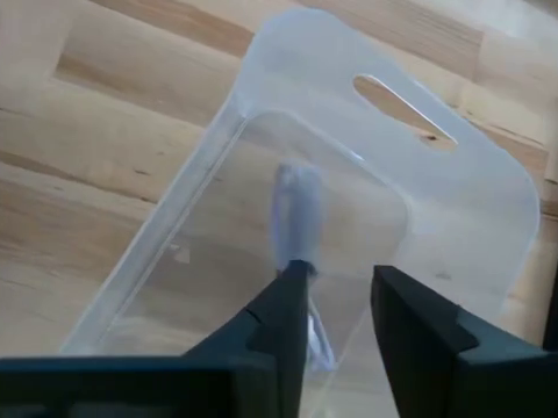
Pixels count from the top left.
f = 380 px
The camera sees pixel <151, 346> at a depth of 8 in.
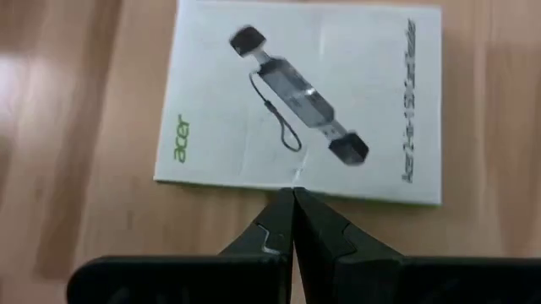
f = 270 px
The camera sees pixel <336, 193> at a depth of 5 in.
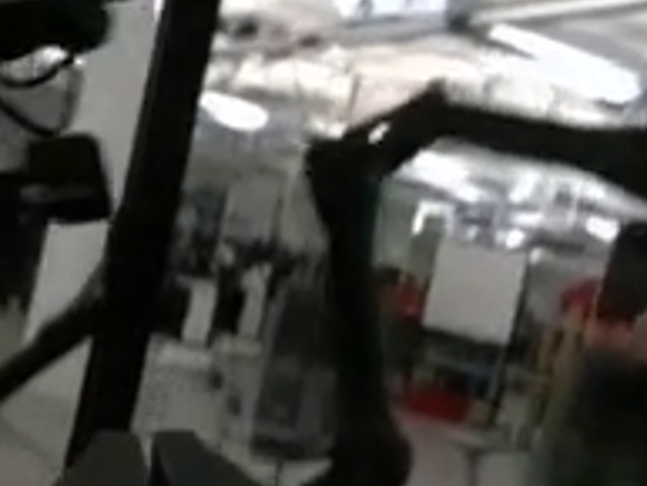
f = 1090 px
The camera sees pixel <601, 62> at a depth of 187 in.
